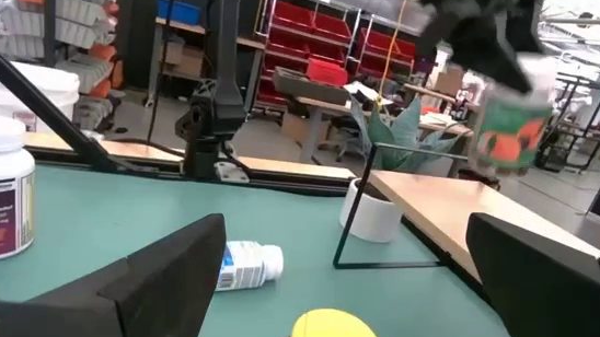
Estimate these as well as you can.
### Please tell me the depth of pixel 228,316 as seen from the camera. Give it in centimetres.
roughly 35 cm

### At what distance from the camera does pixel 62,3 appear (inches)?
roughly 82 in

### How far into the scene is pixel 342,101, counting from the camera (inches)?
roughly 98 in

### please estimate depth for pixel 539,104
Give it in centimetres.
roughly 31 cm

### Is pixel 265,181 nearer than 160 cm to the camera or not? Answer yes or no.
yes

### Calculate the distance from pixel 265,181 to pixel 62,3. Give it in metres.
roughly 2.19 m

